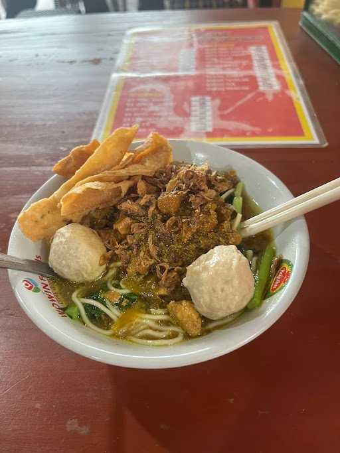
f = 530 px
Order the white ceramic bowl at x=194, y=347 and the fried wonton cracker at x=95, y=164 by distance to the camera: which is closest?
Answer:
That's the white ceramic bowl.
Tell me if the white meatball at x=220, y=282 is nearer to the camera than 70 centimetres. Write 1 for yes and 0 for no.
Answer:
1
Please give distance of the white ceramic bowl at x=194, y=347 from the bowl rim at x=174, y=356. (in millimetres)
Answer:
13 millimetres
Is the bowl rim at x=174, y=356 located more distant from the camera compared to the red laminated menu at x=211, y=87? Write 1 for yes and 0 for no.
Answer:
0
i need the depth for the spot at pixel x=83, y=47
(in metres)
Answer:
0.732 metres from the camera.
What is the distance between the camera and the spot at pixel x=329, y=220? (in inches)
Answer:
16.5 inches.
